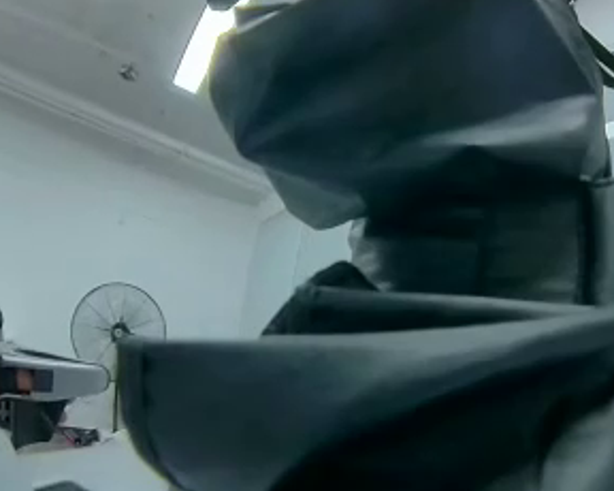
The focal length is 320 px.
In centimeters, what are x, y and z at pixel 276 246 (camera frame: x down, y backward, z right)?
(0.9, -305.4, -28.0)

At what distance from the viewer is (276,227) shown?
3177 mm

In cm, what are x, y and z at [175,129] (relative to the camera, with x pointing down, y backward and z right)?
(-110.6, -325.9, -132.8)

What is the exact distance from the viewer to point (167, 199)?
3.429 metres

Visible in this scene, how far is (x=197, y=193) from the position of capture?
140.60 inches

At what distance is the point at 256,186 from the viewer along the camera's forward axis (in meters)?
3.497

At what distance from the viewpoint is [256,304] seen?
3143mm

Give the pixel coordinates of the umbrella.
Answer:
(442,440)

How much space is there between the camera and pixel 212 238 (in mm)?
3529

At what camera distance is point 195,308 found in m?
3.300

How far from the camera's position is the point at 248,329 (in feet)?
10.567
